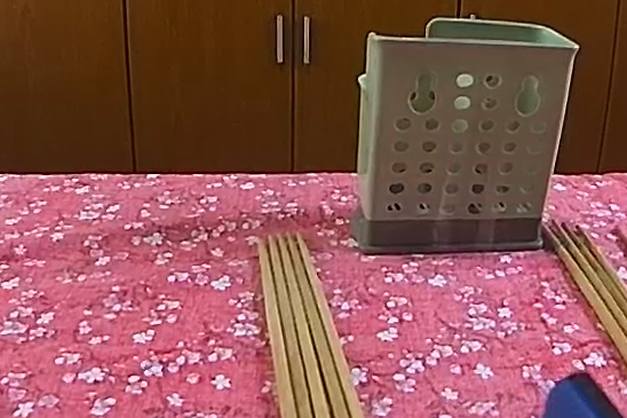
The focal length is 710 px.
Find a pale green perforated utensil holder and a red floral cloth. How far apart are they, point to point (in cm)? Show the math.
Pale green perforated utensil holder: at (465, 136), depth ≈ 42.5 cm
Red floral cloth: at (31, 360), depth ≈ 34.5 cm
Offset in the image plane ≈ 27.5 cm
Depth offset = 42.5 − 34.5 = 8.0 cm
Straight-line distance = √(offset in the image plane² + depth offset²) = √(27.5² + 8.0²) = 28.6 cm
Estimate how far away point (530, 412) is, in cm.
30.5
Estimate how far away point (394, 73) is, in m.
0.405
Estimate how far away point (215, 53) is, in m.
1.570
